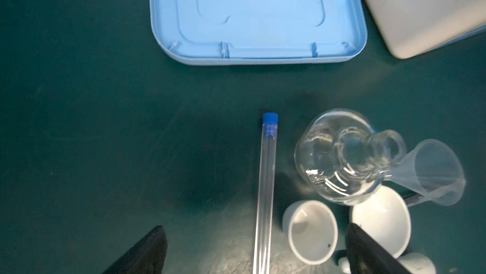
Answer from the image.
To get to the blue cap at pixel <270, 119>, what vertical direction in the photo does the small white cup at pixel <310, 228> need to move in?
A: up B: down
A
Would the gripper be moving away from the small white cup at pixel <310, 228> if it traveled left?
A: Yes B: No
A
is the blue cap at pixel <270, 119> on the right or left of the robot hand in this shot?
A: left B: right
B
